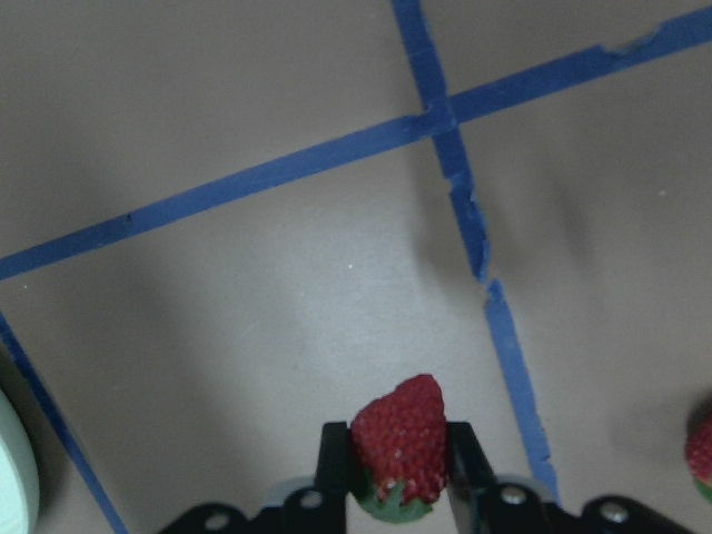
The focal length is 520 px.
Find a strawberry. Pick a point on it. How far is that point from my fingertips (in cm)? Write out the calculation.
Where the fingertips would meet: pixel (396, 454), depth ≈ 16.0 cm
Strawberry: pixel (398, 433), depth ≈ 13.5 cm
Forward = object depth - fingertip depth = 13.5 - 16.0 = -2.5 cm
Right of the fingertips ≈ -0.1 cm
Down from the fingertips ≈ -1.5 cm
Total distance = sqrt(forward^2 + right^2 + down^2) = sqrt((-2.5)^2 + (-0.1)^2 + (-1.5)^2) = 2.9 cm
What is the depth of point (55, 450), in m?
0.28
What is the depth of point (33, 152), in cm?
22.0
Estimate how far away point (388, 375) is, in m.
0.22
